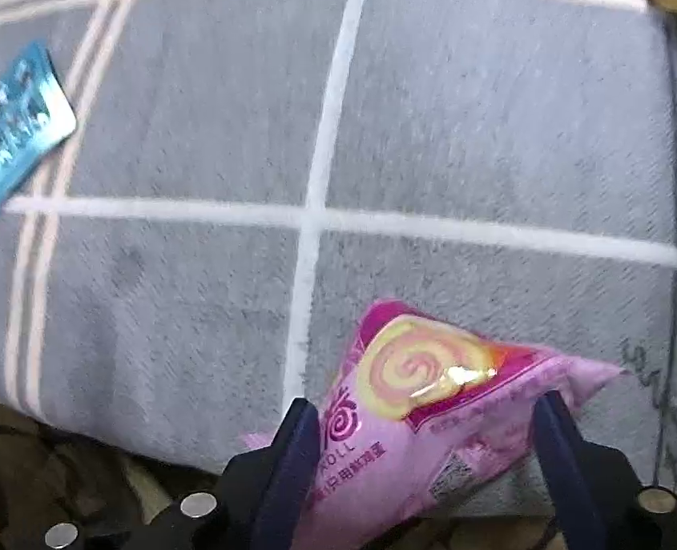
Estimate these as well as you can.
Find the distance between pixel <587, 10> and the camera. Reply in plain English.
I'd say 164 mm.
For this image, is pixel <191, 283> less than 300 mm away from the camera?
Yes
Depth ordering question: pixel <543, 327> in front of pixel <124, 295> relative to the camera?
Yes
Is pixel <157, 415> less than 80 mm from the camera?
No
Give me the range from the camera to pixel <548, 138>. Reply in plain English.
160 mm or so.
How far does pixel <124, 295> sit from pixel <548, 138>? Reply in plain English.
Straight line: 167 mm.
